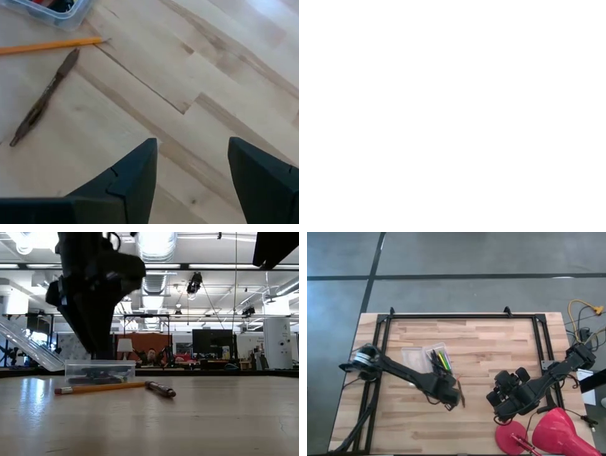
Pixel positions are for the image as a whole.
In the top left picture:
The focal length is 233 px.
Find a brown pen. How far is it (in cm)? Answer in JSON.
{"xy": [44, 98], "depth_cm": 28.3}
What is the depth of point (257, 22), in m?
0.368
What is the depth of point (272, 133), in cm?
31.9
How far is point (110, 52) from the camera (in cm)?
31.4
